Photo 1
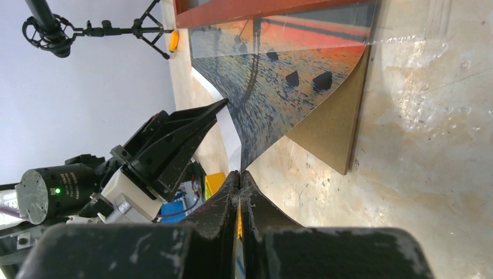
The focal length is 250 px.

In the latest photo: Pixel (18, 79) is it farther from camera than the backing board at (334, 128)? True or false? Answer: true
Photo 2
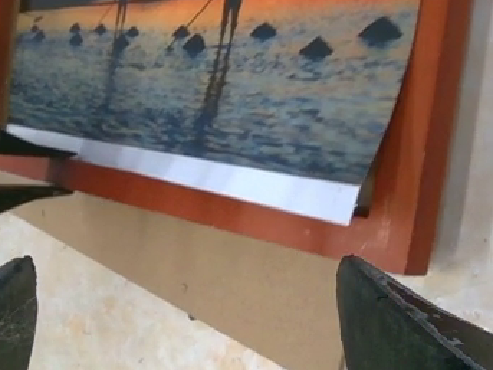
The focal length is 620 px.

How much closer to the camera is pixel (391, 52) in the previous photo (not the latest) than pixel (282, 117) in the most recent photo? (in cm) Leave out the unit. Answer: 18.7
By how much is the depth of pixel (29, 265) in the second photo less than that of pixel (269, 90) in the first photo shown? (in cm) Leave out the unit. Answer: 6.6
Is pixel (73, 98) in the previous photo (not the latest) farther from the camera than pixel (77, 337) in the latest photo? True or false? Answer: true
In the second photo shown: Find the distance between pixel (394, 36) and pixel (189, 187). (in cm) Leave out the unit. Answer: 13.8
